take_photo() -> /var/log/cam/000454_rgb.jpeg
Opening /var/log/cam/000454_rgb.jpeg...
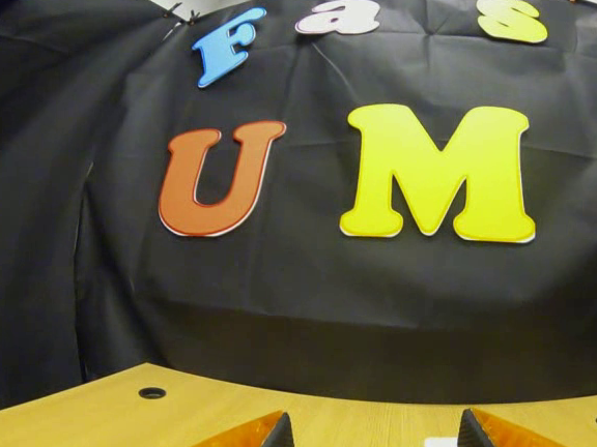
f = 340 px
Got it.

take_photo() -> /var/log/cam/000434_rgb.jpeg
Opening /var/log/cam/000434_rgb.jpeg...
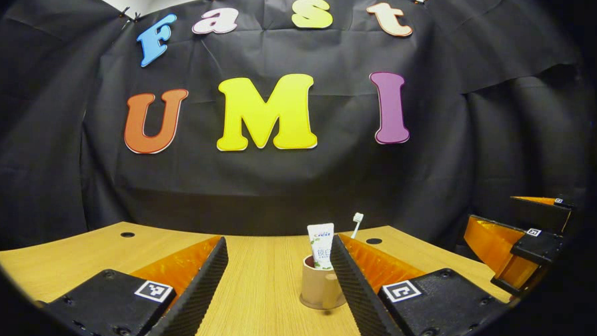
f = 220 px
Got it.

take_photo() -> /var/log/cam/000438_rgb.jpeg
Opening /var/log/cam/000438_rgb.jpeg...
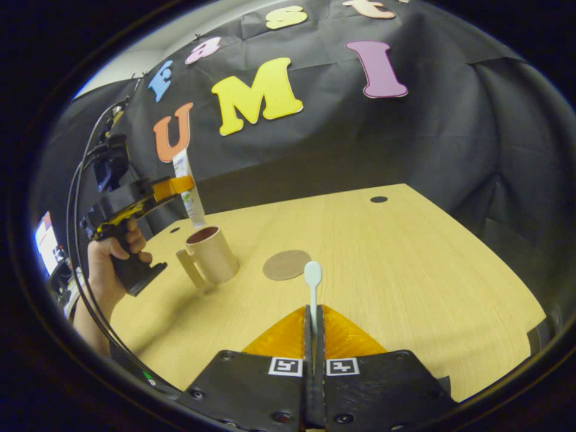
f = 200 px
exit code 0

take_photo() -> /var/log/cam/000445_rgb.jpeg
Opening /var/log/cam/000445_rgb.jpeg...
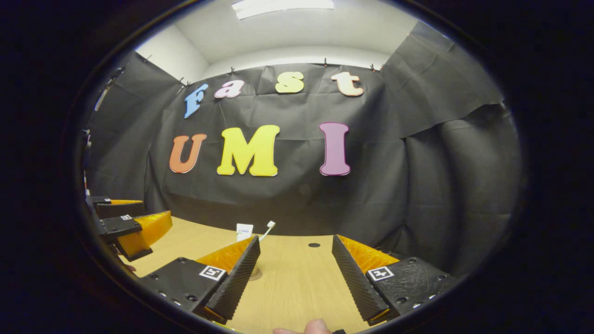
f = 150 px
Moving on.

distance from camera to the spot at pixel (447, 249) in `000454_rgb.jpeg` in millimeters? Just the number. 506
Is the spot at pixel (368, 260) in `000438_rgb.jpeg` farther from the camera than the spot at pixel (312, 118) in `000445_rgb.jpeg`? no
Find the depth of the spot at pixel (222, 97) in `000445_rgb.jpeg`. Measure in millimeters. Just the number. 978
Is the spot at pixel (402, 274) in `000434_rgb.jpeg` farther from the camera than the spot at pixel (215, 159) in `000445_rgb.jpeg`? no
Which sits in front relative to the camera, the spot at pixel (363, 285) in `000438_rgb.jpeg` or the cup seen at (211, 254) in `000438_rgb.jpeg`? spot at pixel (363, 285) in `000438_rgb.jpeg`
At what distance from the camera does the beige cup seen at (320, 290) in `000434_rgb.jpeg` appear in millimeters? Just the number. 273
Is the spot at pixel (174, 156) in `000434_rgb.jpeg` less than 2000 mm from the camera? yes
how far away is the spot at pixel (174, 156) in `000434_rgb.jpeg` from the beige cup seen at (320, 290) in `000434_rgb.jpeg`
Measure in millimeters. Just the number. 657
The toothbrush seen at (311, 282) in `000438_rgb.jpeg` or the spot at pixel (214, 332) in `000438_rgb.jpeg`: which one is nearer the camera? toothbrush seen at (311, 282) in `000438_rgb.jpeg`
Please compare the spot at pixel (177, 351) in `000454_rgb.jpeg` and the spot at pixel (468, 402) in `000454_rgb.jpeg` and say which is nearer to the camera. spot at pixel (468, 402) in `000454_rgb.jpeg`
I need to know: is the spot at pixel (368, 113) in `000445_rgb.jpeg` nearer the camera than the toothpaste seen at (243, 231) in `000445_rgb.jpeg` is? no
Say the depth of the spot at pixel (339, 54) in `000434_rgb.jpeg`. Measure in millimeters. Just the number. 705
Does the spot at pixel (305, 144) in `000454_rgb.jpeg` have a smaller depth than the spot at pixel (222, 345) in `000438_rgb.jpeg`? no
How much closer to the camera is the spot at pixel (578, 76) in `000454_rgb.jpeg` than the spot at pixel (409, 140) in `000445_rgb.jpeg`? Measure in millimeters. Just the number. 193
